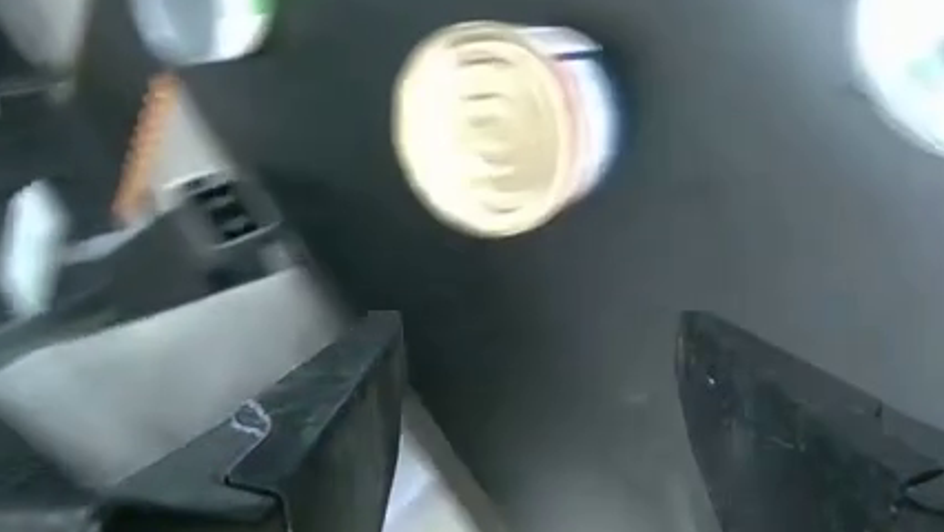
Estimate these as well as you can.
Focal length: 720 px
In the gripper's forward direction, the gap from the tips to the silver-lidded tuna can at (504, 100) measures 0.196 m.
